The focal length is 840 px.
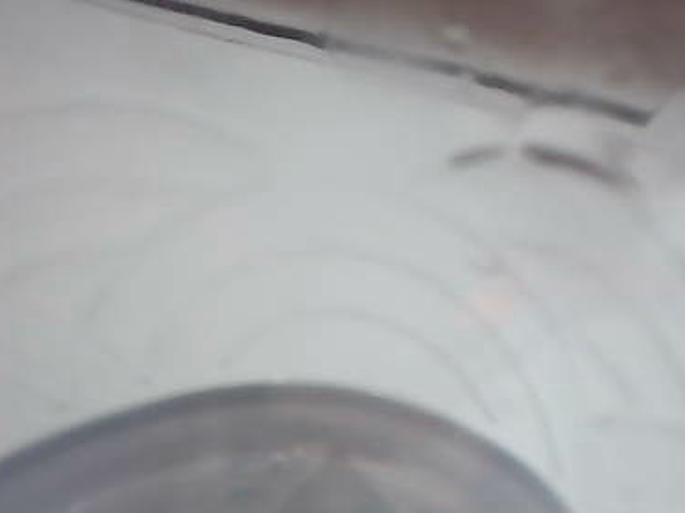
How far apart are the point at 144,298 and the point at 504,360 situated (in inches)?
5.06

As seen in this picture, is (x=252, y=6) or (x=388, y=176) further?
(x=252, y=6)

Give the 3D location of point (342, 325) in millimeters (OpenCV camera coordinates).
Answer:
(0, 23, 274)

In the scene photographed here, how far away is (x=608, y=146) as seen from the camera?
34.1 centimetres

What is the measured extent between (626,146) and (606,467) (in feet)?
0.54

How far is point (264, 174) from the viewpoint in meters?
0.35

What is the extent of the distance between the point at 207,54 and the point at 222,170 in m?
0.12

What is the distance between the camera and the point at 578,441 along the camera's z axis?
0.23 metres

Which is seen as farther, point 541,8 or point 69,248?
point 541,8

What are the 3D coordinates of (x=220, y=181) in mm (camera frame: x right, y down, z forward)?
(-50, -31, 353)

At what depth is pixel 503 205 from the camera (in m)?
0.32

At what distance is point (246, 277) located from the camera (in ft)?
0.98

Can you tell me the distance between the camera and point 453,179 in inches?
13.15

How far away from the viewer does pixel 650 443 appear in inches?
8.72

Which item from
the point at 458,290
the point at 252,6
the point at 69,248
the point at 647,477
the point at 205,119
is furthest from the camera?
the point at 252,6

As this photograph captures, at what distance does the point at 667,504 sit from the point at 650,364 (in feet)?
0.16

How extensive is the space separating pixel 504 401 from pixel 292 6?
32.2cm

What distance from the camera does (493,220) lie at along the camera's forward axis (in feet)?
1.02

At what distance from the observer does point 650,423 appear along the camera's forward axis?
0.23 meters

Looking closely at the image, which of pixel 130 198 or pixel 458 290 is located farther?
pixel 130 198

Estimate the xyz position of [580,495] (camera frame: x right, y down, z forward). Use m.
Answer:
(0.062, 0.062, 0.212)

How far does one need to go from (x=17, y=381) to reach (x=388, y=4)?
1.001 feet

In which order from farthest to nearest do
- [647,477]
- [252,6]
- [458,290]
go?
1. [252,6]
2. [458,290]
3. [647,477]
